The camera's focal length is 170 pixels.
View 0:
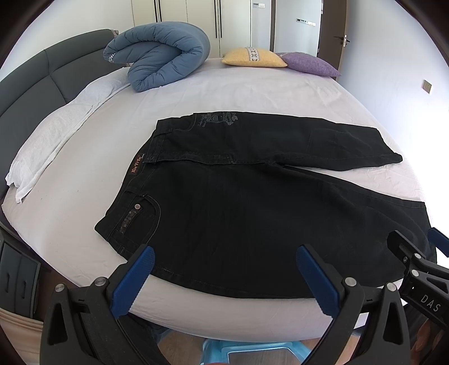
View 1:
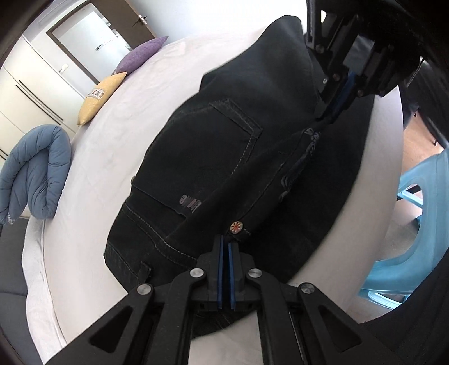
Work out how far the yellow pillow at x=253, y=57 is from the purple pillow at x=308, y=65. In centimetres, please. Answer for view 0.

about 36.2 cm

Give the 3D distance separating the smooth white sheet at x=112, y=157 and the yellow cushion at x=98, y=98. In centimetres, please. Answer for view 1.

about 67.8 cm

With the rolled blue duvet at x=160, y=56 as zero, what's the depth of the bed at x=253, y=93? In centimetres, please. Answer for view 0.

about -14.7 cm

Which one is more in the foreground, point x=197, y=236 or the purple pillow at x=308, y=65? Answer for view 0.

point x=197, y=236

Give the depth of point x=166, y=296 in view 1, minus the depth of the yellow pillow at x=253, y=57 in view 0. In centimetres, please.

-75.3 cm

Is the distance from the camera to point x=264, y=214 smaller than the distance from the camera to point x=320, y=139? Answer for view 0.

yes

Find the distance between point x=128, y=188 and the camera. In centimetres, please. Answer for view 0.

about 35.6 cm

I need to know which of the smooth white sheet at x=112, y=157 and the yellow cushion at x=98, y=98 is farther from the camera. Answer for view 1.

the yellow cushion

